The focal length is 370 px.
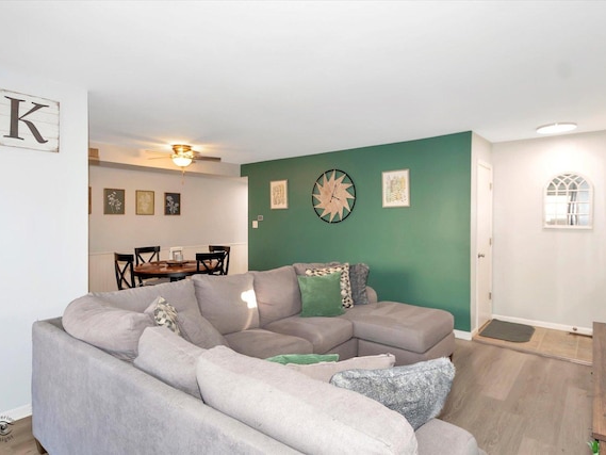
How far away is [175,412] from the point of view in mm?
1193

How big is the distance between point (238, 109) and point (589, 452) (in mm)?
3575

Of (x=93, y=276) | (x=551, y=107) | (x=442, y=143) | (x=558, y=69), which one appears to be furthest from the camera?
(x=93, y=276)

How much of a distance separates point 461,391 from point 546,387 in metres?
0.74

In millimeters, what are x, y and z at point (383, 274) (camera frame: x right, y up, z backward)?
(1090, -630, -4996)

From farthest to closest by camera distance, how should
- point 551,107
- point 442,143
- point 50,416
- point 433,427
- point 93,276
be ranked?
point 93,276 → point 442,143 → point 551,107 → point 50,416 → point 433,427

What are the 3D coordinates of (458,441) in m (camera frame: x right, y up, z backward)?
(0.59, -0.81, -1.39)

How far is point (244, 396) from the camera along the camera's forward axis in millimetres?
1098

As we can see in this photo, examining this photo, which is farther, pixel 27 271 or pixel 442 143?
pixel 442 143

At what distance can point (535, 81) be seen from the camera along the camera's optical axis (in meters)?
2.66

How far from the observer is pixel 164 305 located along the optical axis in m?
2.06

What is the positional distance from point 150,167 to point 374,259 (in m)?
3.82

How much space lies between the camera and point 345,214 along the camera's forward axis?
5.44 meters

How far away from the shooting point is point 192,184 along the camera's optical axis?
7449 mm

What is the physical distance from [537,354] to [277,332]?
8.84 feet

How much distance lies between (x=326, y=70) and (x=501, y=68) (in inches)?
45.7

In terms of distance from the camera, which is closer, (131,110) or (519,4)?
(519,4)

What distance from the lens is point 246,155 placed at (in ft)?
19.6

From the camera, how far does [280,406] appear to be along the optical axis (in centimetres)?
102

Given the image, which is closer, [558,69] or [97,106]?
[558,69]

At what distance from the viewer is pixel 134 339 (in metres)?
1.68

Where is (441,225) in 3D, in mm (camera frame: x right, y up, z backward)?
(1670, 25, -4459)

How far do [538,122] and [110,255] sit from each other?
20.5ft
